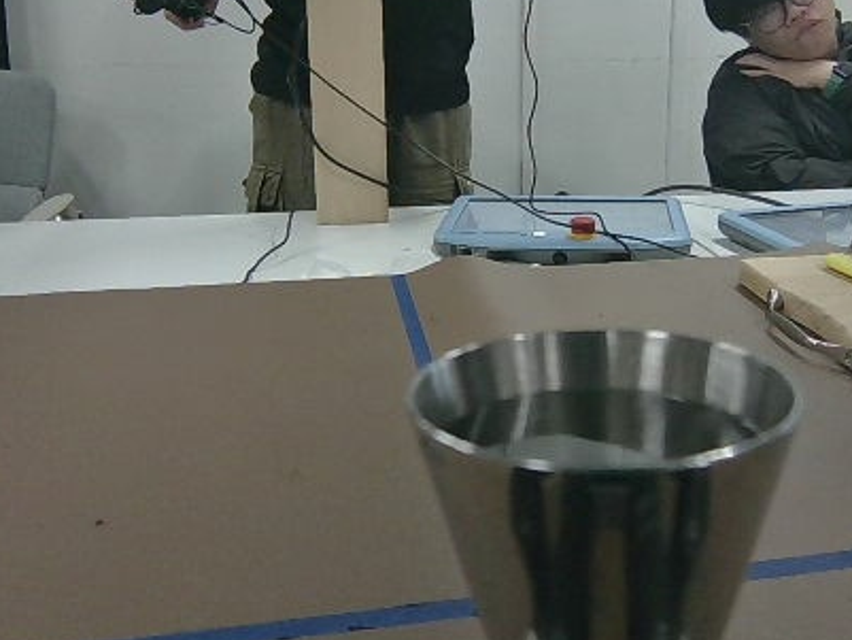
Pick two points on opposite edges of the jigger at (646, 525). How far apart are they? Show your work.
Real size: about 6.6 cm
Opposite edges: (449, 525), (759, 525)
Apparent size = 759 - 449 = 310 px
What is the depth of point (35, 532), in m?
0.380
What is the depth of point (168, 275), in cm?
107.4
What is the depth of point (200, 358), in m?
0.560
